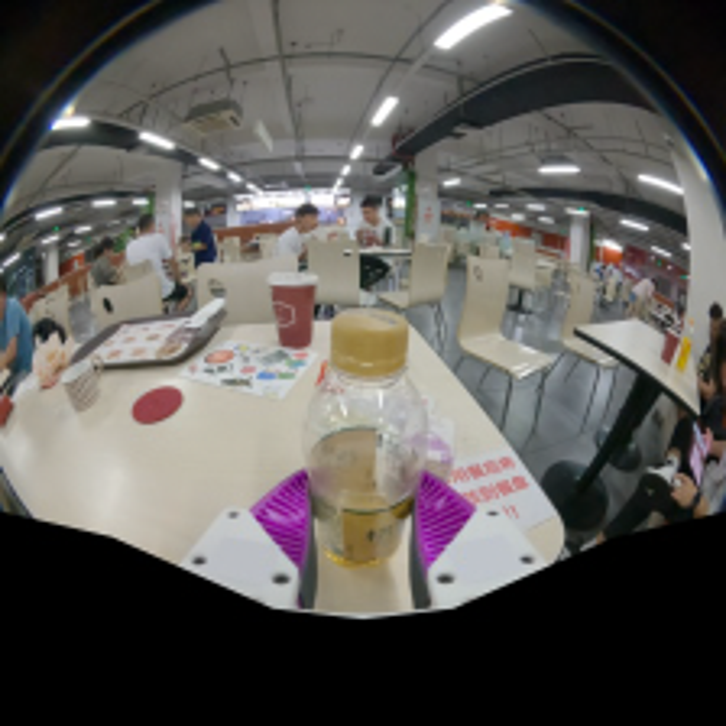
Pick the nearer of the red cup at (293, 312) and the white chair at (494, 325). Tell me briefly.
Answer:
Looks like the red cup.
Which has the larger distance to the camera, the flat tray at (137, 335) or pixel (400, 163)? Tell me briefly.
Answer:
I think pixel (400, 163).
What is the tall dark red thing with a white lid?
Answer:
It is a paper drink cup with a lid.
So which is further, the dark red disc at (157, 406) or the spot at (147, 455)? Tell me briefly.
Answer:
That's the dark red disc.
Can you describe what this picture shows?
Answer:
A wide fisheye view of a busy cafeteria shows a gripper with purple fingers around a partly filled bottle, with a tray, cups and papers on the table and people seated in the background.
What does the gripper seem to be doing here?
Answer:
Grasping a bottle on a table.
